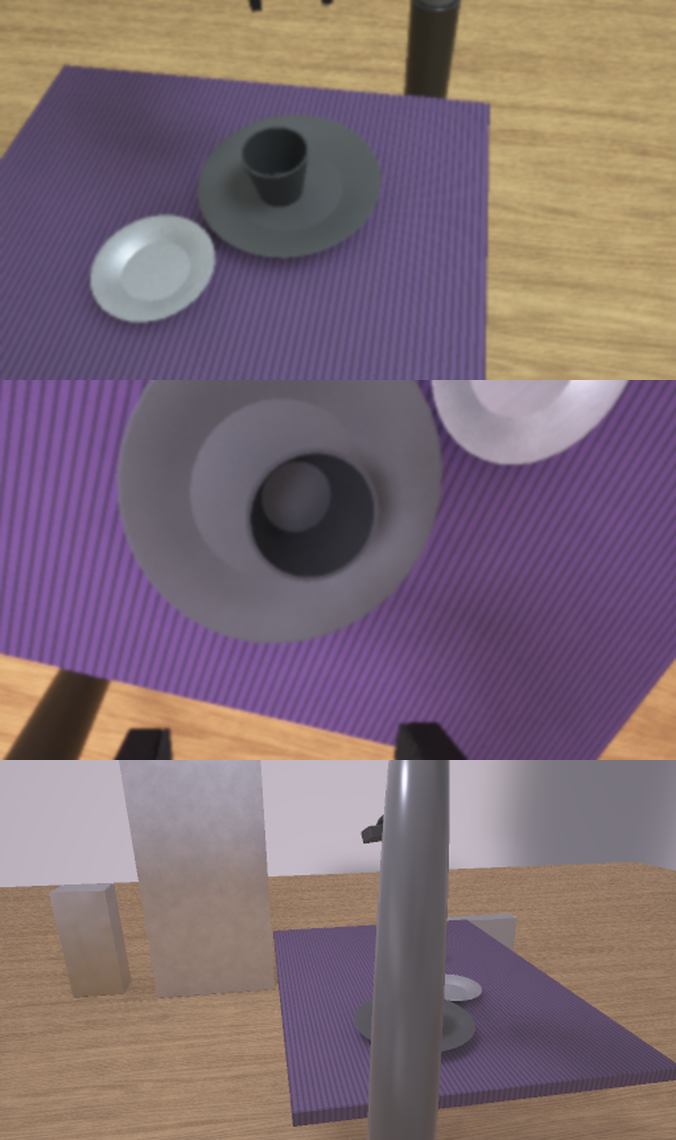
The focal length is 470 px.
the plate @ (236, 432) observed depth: 354 mm
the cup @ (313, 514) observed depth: 384 mm
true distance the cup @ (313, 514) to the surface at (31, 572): 239 mm
